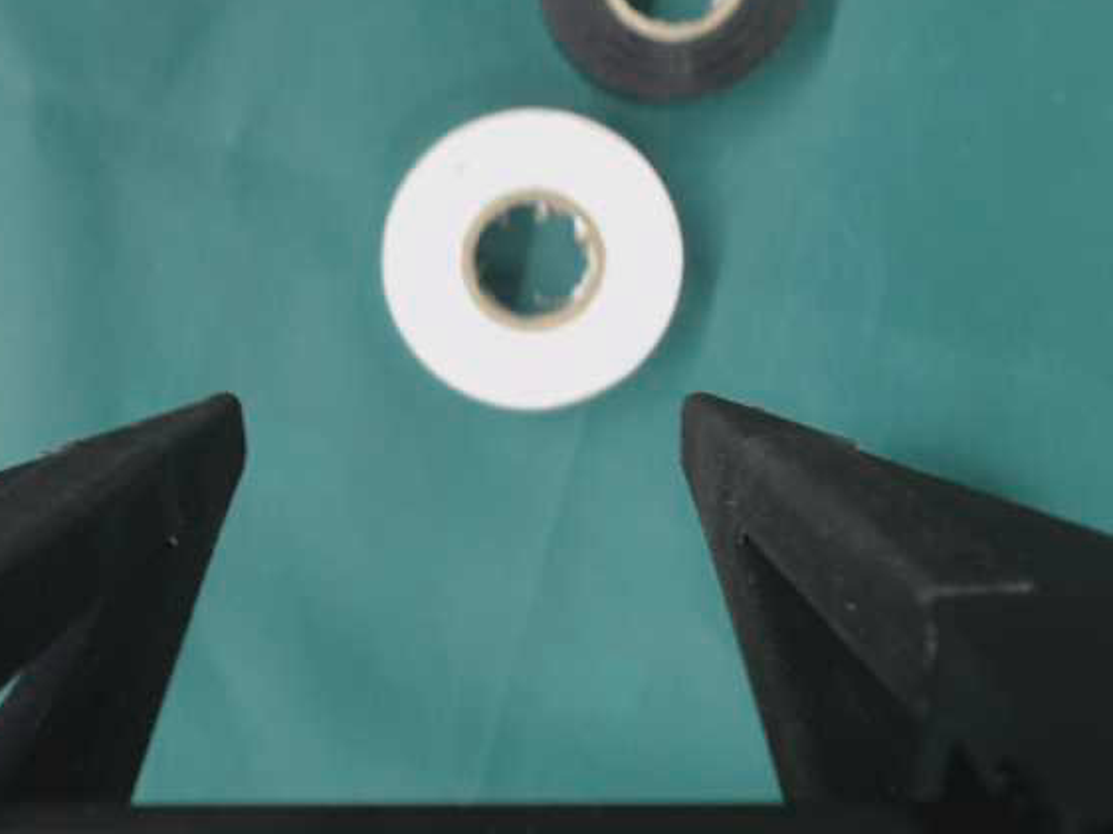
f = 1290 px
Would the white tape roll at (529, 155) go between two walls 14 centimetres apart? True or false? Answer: true
